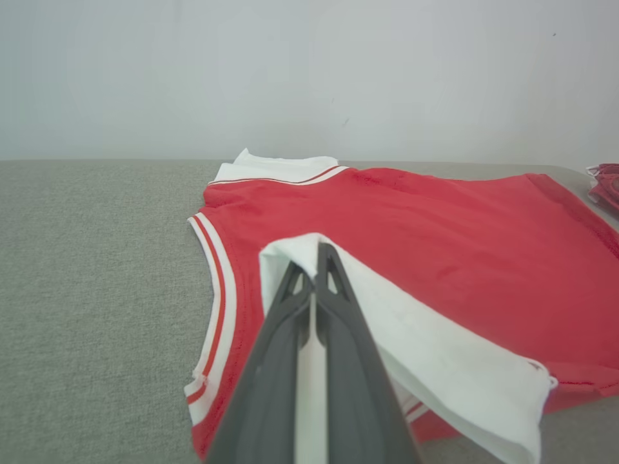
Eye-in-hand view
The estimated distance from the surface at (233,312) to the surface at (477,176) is 42 centimeters.
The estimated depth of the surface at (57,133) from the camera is 46 centimeters.
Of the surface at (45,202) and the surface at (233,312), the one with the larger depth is the surface at (45,202).
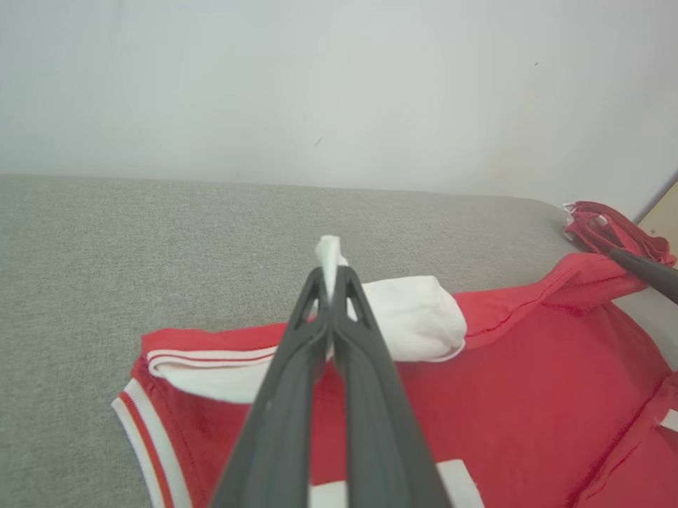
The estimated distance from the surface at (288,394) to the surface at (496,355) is 24 centimeters.
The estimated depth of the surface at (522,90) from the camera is 67 centimeters.
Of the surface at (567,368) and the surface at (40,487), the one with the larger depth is the surface at (567,368).
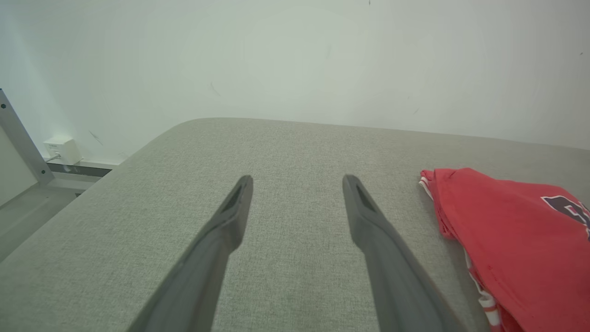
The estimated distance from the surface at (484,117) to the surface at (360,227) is 77 centimeters.
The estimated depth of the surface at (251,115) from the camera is 68 centimeters.
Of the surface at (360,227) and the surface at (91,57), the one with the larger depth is the surface at (91,57).
